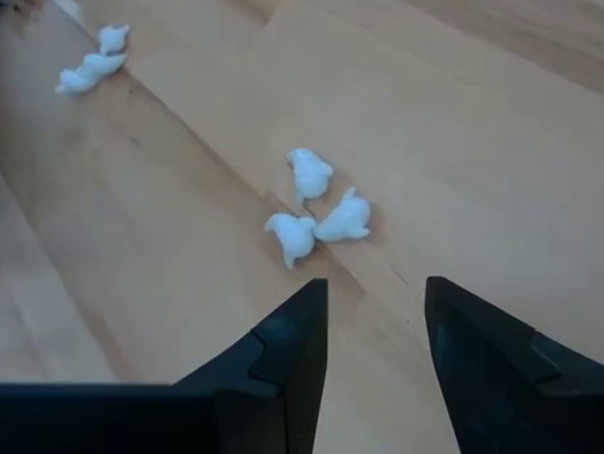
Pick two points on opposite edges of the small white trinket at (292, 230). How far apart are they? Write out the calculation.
Physical size ≈ 2.2 cm
Edges: (283, 214), (307, 255)
Size in pixels = √((307 - 283)² + (255 - 214)²) = 48 px
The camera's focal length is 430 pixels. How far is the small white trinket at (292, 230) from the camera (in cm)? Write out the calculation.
Depth = focal length × physical size / size in pixels = 430 × 2.2 / 48 = 19.7 cm
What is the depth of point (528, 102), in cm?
16.1
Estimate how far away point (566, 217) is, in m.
0.15
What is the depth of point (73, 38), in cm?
32.9
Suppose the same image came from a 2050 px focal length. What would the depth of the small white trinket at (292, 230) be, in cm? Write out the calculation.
Depth = focal length × physical size / size in pixels = 2050 × 2.2 / 48 = 94.0 cm
